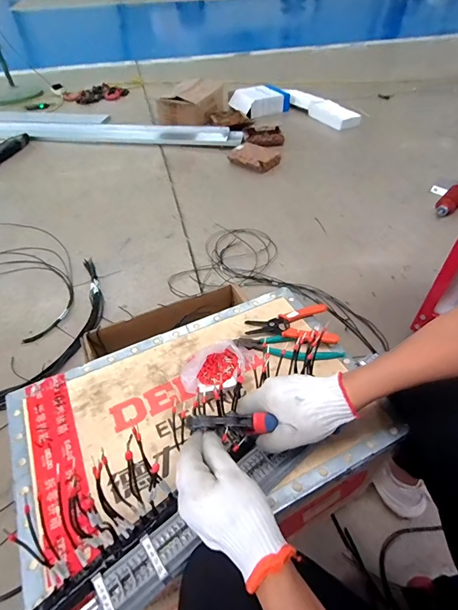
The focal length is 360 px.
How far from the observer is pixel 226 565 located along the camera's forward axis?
31.1cm

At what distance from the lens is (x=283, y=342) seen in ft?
1.937

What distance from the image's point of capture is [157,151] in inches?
85.31

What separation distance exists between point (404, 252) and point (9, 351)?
1482mm

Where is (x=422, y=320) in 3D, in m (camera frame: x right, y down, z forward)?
(0.516, 0.042, 0.950)

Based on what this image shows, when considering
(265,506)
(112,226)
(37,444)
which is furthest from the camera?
(112,226)

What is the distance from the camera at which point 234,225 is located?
5.082 ft

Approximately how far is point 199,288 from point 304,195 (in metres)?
0.878

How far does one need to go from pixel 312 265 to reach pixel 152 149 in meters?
1.425

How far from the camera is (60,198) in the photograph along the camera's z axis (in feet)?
6.234

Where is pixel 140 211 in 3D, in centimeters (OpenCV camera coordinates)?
(-41.1, -43.4, 166.1)

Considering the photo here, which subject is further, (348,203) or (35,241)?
(348,203)

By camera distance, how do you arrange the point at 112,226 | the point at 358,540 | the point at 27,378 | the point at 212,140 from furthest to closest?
the point at 212,140 > the point at 112,226 > the point at 27,378 > the point at 358,540

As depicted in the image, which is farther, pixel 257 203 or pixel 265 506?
pixel 257 203

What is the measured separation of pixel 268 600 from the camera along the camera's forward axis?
284mm

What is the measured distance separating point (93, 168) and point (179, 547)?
7.481 feet

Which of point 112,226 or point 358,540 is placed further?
point 112,226

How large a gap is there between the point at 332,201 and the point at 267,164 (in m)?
0.453

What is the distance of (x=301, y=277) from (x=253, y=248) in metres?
0.255

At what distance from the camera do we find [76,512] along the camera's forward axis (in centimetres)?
42.2

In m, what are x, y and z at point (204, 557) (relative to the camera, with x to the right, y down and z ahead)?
(-0.022, 0.233, 0.328)

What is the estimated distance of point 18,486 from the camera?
0.447 meters

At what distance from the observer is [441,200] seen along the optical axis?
159.0 centimetres
